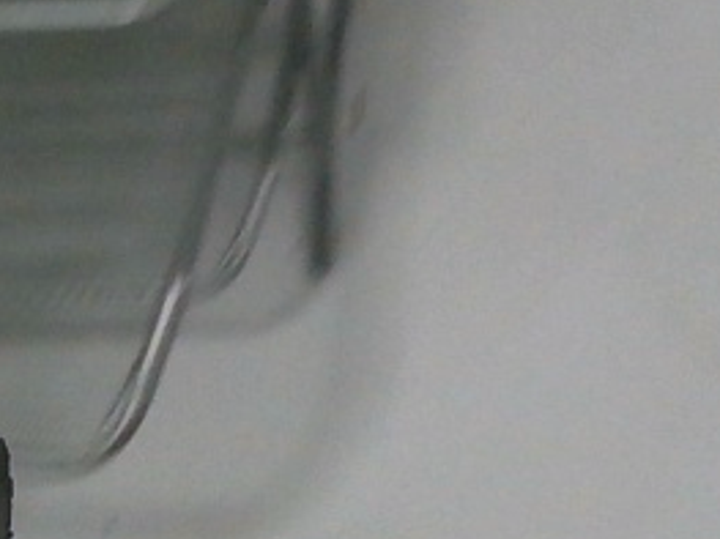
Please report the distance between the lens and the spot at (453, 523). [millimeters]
About 394mm.
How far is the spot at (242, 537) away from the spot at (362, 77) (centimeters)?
My estimate is 31.0cm.
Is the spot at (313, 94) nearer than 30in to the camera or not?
Yes
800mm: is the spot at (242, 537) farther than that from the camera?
No
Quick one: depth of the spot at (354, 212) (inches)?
It's about 20.9in away.
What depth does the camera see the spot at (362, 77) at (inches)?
24.4in.
